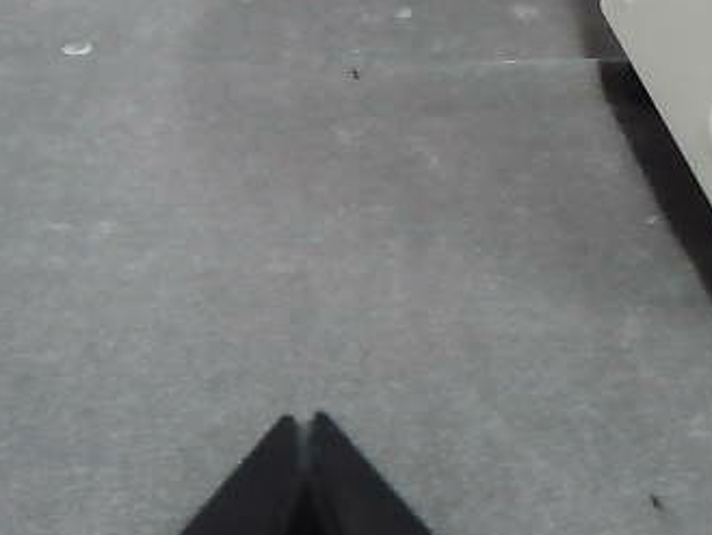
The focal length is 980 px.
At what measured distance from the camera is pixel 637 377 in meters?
0.31

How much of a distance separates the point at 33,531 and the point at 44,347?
7.1cm

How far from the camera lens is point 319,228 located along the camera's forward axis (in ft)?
1.20

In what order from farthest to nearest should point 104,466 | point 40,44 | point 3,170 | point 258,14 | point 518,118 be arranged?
1. point 258,14
2. point 40,44
3. point 518,118
4. point 3,170
5. point 104,466

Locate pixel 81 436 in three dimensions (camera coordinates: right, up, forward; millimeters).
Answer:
(-78, -48, 280)

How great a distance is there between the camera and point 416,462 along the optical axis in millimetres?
276

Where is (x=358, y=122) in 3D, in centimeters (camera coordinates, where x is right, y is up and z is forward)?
(0.1, 6.4, 43.1)

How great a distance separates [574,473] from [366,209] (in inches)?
5.48

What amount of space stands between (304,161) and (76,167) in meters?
0.09

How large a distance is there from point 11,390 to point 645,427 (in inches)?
7.31

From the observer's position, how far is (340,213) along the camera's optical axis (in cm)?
37.3

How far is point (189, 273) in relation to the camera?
341 mm

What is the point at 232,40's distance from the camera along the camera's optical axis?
498 mm

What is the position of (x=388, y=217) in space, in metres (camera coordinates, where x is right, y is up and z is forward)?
(0.012, 0.019, 0.371)

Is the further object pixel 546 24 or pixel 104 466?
pixel 546 24

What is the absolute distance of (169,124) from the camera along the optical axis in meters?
0.42

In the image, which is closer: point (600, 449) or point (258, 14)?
point (600, 449)

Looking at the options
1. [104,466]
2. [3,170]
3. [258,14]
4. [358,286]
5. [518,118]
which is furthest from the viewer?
[258,14]

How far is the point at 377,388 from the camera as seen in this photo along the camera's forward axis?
0.30 meters

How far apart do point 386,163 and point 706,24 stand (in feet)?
0.43

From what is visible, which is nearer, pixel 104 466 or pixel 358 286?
pixel 104 466

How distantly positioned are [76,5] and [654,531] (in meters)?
0.41

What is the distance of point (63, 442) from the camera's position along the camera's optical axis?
277mm
